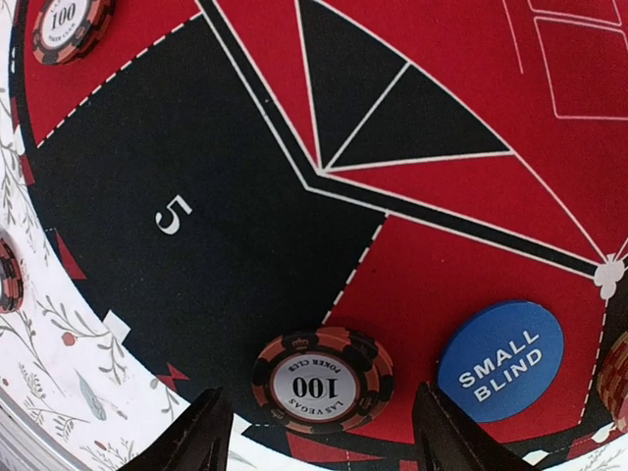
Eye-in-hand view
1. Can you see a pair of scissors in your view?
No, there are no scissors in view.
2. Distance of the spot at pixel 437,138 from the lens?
89 mm
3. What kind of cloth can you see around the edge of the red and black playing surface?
It is a white cloth with a pattern of leafy sprigs.
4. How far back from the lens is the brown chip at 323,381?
94 mm
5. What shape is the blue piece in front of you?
The blue piece is a round, flat disc.
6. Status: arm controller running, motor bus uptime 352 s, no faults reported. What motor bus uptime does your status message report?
352 s
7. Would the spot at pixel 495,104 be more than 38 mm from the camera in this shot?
Yes
